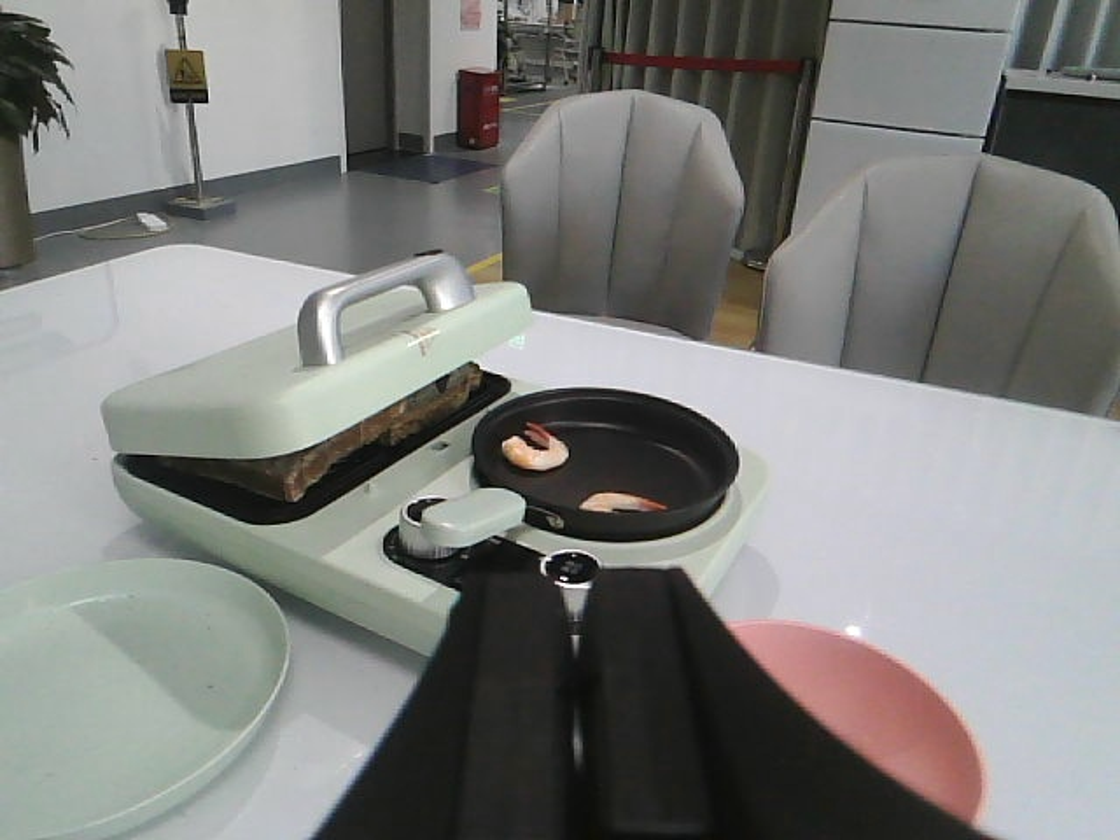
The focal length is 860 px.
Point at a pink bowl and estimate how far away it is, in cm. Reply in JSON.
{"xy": [858, 690], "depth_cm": 41.3}
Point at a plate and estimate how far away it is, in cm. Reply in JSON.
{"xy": [146, 665], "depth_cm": 44.1}
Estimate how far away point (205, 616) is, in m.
0.475
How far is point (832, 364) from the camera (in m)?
1.289
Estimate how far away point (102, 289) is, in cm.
96.8
